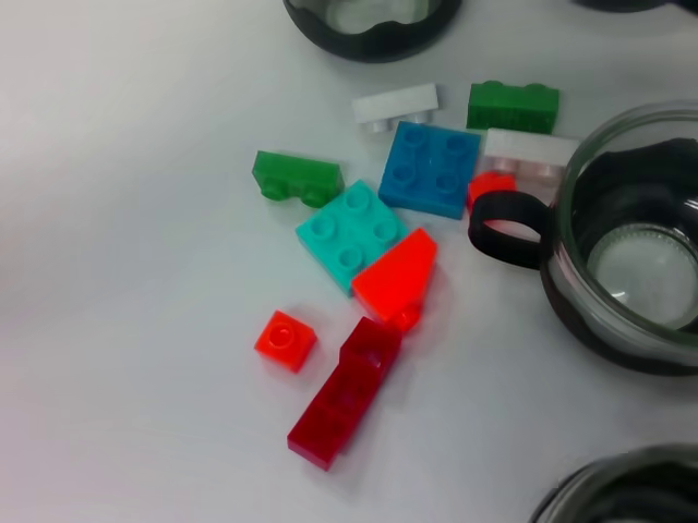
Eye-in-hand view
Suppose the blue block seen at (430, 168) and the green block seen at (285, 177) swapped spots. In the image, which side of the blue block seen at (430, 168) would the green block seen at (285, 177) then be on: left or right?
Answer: Right
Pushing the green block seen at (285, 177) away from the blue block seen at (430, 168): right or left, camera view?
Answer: Left
